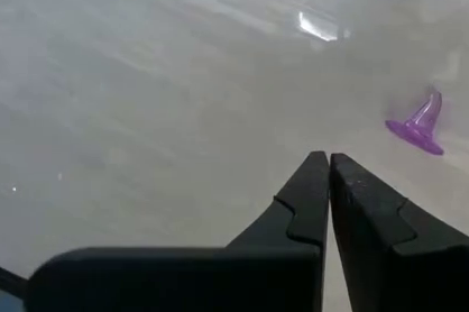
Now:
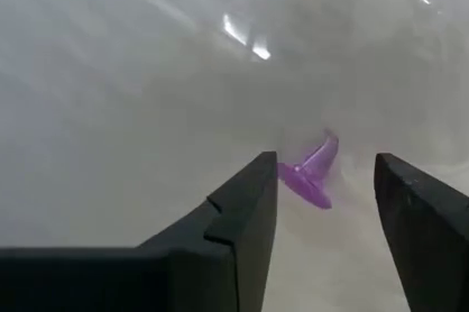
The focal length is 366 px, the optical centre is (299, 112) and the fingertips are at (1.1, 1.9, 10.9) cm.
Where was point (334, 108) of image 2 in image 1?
[432, 67]
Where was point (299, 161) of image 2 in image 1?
[408, 117]
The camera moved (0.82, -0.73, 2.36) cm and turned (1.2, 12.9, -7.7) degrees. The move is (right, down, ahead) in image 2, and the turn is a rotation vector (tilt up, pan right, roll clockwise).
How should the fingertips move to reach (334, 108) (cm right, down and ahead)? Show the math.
In image 1: (432, 67)
Lens distortion: small
With the camera's turn undone = (432, 67) rotated by (-1.2, -12.9, 7.7) degrees = (348, 89)
Shift in y = 89 - 108 = -19 px
Pixels from centre = 89 - 112 = -23 px
Depth = (focal length * move down - pixels from centre * move ahead) / shift = (366 * (-0.73) - (-23) * 2.36) / (-19) = (-267.18 - (-54.28)) / (-19) = -212.9 / (-19) = 11.2 cm
Right of the camera = (x - centre x) * depth / focal length = (334 - 299) * 11.2 / 366 = 1.1 cm
Down from the camera = (y - centre y) * depth / focal length = (108 - 112) * 11.2 / 366 = -0.1 cm
Offset = (right, down, depth) - fingertips = (1.1, -0.1, 11.2) - (1.1, 1.9, 10.9) = (0.0, -2.0, 0.3) cm
Between the fingers? maybe
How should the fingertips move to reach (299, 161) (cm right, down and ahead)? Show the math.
In image 1: (408, 117)
Lens distortion: small
With the camera's turn undone = (408, 117) rotated by (-1.2, -12.9, 7.7) degrees = (321, 133)
Shift in y = 133 - 161 = -28 px
Pixels from centre = 133 - 112 = 21 px
Depth = (focal length * move down - pixels from centre * move ahead) / shift = (366 * (-0.73) - 21 * 2.36) / (-28) = (-267.18 - 49.56) / (-28) = -316.74 / (-28) = 11.3 cm
Right of the camera = (x - centre x) * depth / focal length = (299 - 299) * 11.3 / 366 = 0.0 cm
Down from the camera = (y - centre y) * depth / focal length = (161 - 112) * 11.3 / 366 = 1.5 cm
Offset = (right, down, depth) - fingertips = (0.0, 1.5, 11.3) - (1.1, 1.9, 10.9) = (-1.1, -0.4, 0.4) cm
Between the fingers? yes
